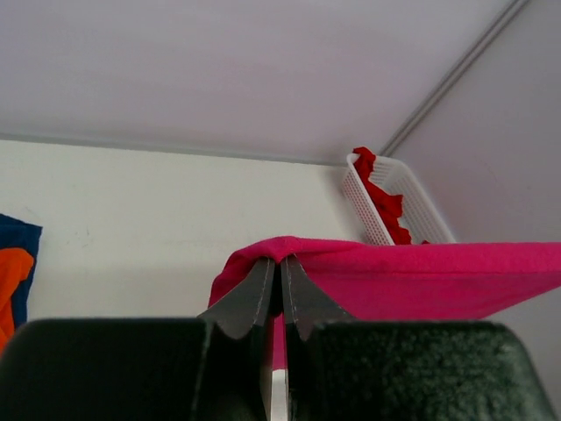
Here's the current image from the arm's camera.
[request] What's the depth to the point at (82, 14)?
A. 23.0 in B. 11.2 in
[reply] A.
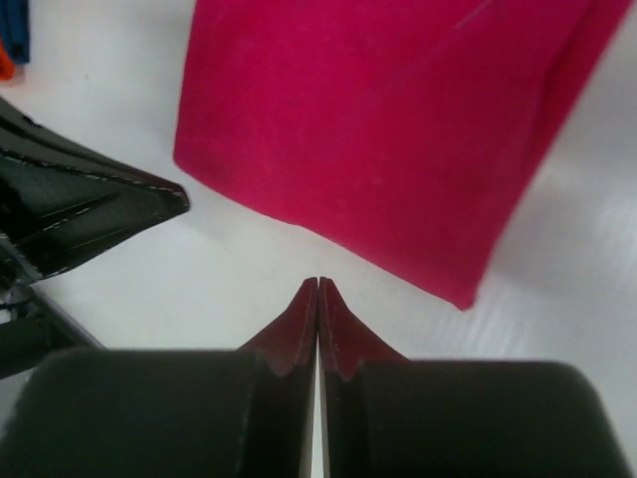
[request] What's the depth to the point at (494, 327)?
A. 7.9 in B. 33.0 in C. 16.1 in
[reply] A.
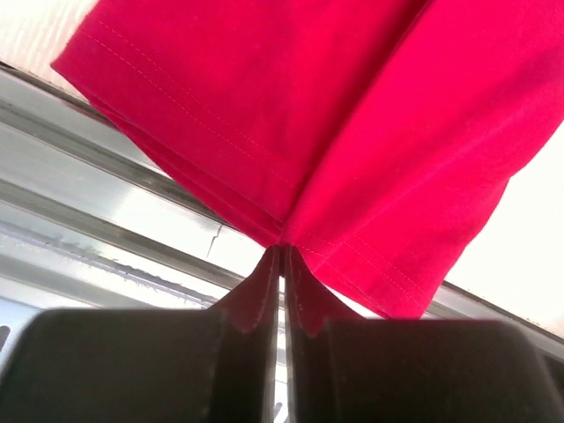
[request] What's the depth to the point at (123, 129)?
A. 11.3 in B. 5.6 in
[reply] B.
